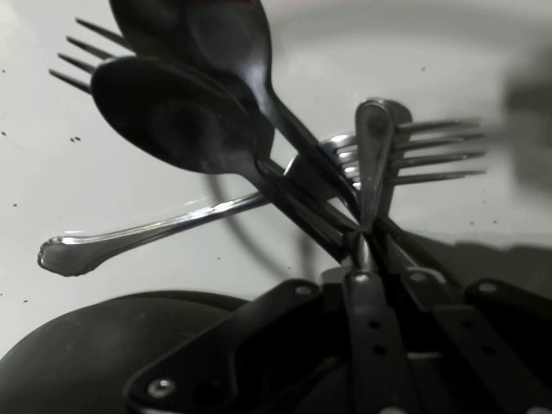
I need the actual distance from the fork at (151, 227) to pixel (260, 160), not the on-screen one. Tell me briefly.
roughly 5.8 centimeters
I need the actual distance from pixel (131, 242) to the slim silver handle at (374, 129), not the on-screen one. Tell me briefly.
roughly 11.2 centimeters
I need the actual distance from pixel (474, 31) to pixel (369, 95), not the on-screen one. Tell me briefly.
roughly 3.9 centimeters
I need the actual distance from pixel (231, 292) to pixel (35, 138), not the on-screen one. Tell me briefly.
roughly 10.1 centimeters
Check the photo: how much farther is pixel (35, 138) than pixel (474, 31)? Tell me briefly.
Just about 3.0 centimeters.
